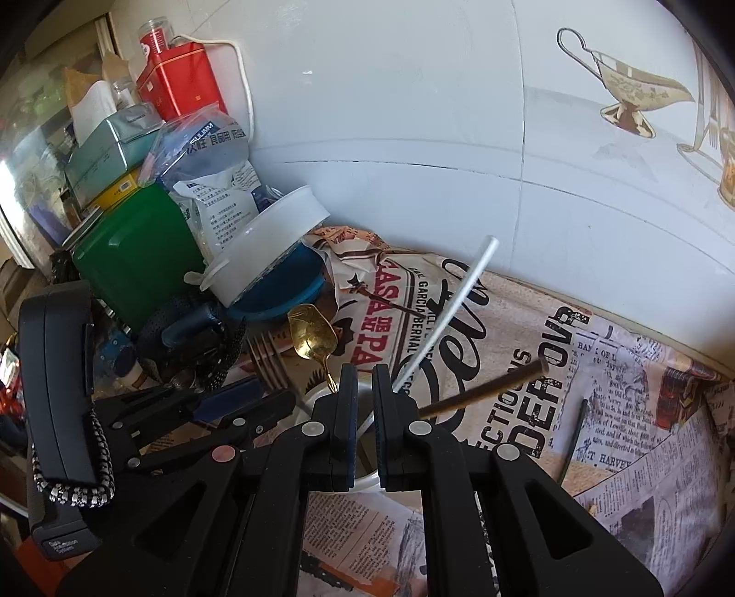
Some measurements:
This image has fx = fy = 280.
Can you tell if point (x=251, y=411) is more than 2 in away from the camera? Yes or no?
Yes
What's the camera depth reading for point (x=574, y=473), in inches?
7.1 in
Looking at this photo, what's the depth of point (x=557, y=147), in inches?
6.8 in
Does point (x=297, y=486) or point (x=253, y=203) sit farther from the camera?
Point (x=253, y=203)
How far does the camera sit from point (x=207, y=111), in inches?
11.3 in
